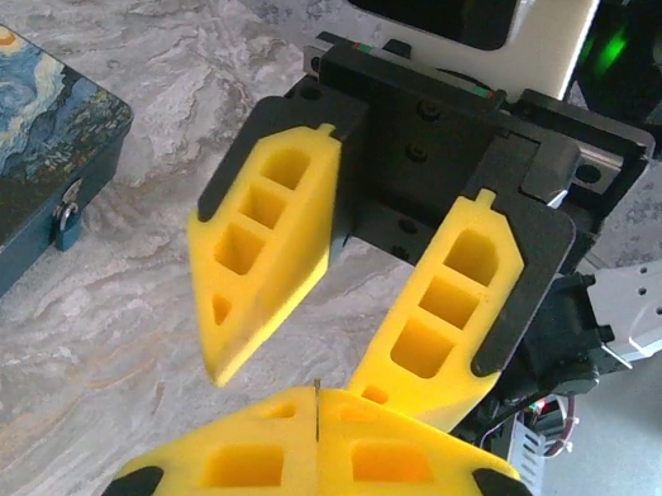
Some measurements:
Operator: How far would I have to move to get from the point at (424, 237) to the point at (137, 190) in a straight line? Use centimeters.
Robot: ~34 cm
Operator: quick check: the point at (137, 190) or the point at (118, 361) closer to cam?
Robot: The point at (118, 361) is closest.
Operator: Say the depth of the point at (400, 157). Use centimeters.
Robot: Roughly 14 cm.
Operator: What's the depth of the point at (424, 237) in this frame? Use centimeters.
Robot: It's about 16 cm away.
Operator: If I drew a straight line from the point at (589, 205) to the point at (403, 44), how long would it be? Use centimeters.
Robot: Estimated: 7 cm.
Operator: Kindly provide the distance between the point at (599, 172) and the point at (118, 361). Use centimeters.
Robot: Looks like 33 cm.
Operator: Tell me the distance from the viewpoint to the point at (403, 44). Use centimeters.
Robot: Close to 15 cm.
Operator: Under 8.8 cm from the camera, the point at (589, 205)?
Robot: no
